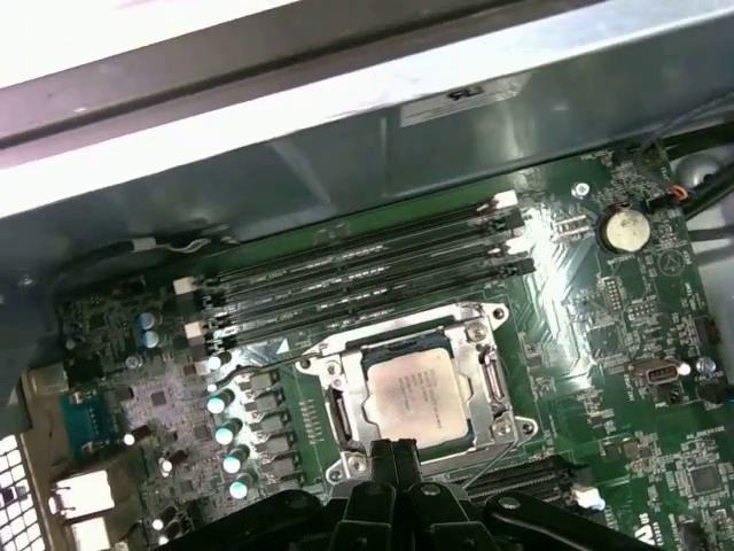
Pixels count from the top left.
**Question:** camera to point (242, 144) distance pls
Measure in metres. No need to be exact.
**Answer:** Depth: 0.07m.

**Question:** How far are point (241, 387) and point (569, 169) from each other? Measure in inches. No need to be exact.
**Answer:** Best guess: 7in.

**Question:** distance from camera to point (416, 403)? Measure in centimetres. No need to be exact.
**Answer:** About 21cm.

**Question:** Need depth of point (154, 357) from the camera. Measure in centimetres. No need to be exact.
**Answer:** Roughly 22cm from the viewpoint.

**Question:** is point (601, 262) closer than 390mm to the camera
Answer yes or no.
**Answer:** Yes

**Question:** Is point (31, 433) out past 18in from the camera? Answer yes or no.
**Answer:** No

